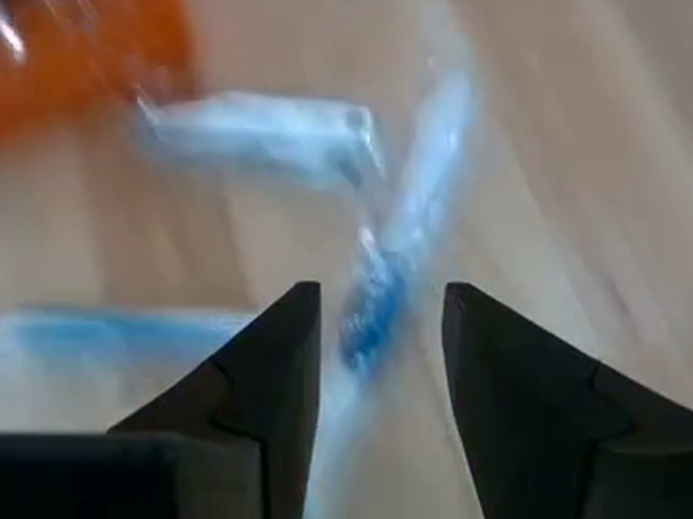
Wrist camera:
Q1. How far would the fingers have to move in a straight line to touch the small wrapped tube at column 260, row 132, in millimetres?
A1. My estimate: 104 mm.

